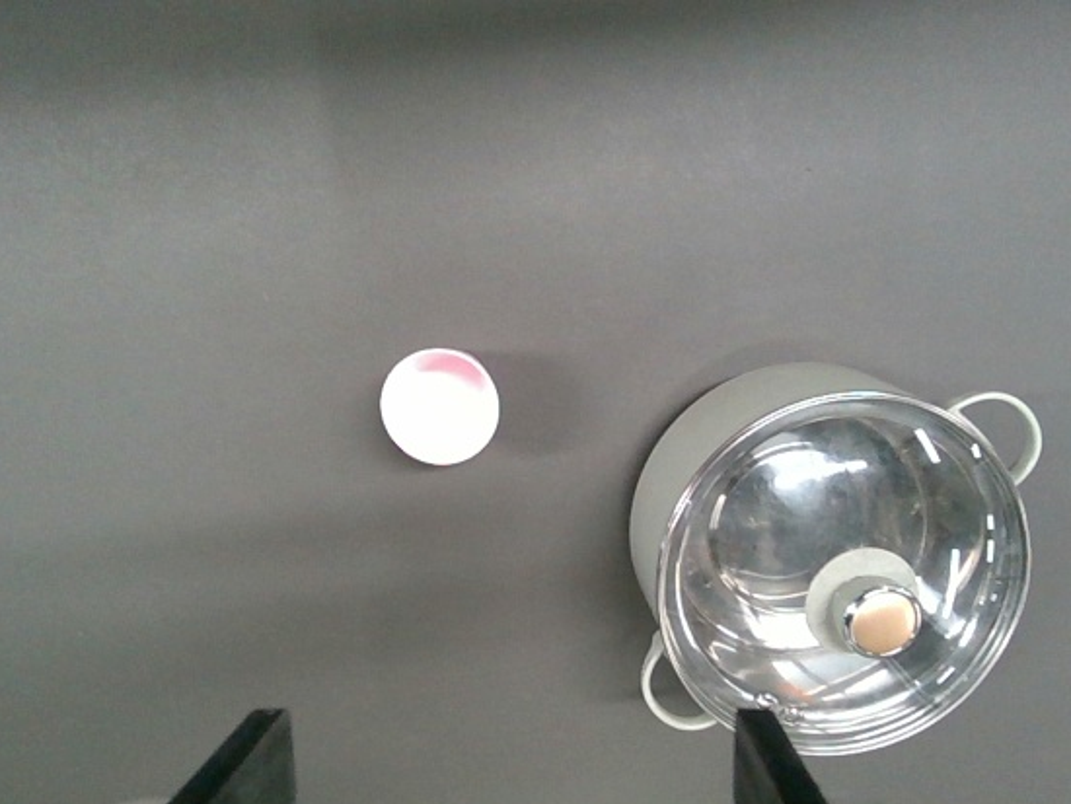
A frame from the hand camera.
**Question:** Is the knob's width under 2 centimetres? (yes/no)
**Answer:** No.

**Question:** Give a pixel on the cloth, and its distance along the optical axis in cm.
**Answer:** Can't see any cloth.

**Question:** At which pixel can you see the grey pot, and how far away, in cm?
**Answer:** x=700, y=468, 46.3 centimetres

